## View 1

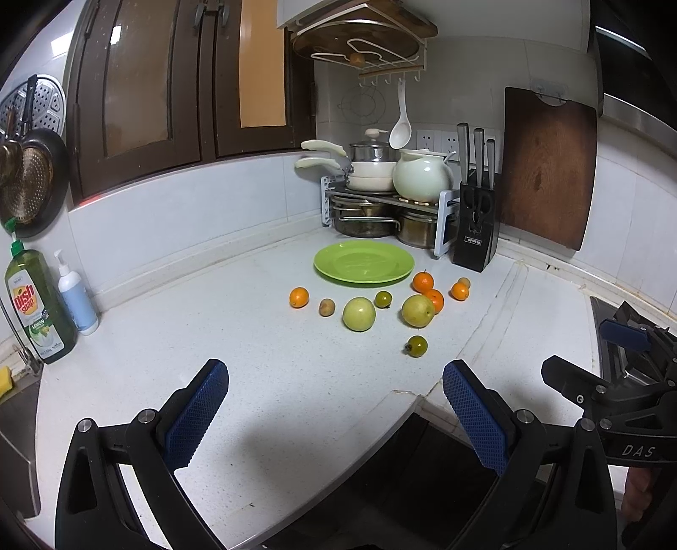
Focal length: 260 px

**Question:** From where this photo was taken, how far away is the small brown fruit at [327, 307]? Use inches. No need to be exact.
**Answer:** Around 16 inches

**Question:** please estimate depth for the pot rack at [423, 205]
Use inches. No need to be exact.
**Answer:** Around 23 inches

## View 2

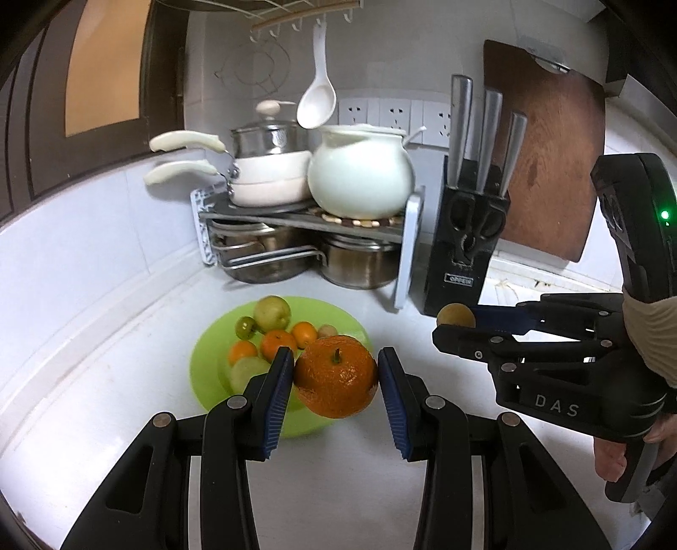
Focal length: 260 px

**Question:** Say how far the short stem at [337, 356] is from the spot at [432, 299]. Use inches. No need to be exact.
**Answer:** Around 12 inches

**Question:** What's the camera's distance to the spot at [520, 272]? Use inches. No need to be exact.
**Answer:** Around 18 inches

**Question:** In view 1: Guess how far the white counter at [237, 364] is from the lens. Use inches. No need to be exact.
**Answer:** Around 13 inches

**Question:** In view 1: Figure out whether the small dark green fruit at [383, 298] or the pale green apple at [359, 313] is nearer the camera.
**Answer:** The pale green apple

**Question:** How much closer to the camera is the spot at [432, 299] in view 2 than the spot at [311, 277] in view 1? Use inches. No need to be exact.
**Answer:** 7 inches

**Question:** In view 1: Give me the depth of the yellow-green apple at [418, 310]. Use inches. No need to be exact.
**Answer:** Around 15 inches

